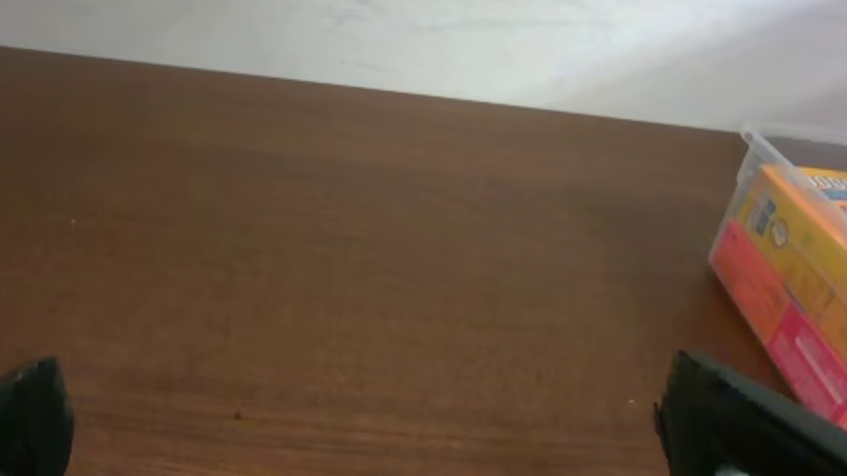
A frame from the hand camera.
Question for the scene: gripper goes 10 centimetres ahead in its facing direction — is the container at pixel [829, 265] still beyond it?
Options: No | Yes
Yes
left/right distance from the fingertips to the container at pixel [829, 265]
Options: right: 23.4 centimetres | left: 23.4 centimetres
right: 23.4 centimetres
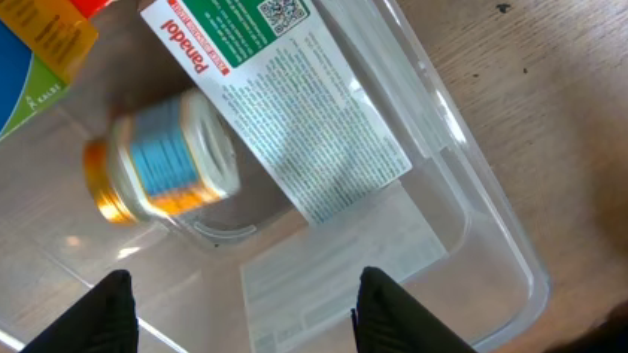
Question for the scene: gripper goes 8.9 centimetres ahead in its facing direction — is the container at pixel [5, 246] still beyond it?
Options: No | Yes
Yes
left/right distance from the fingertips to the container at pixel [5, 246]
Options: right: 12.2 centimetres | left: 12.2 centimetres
left: 12.2 centimetres
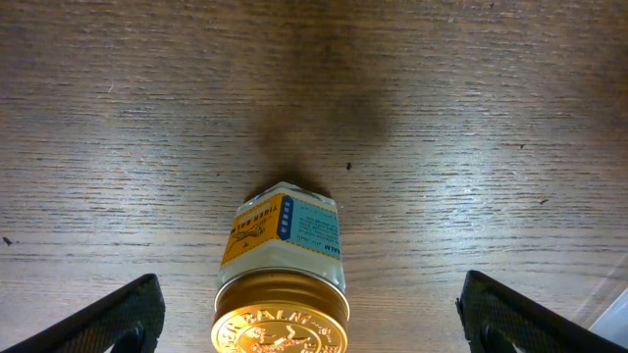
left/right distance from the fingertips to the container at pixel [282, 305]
Left: 0.7 centimetres.
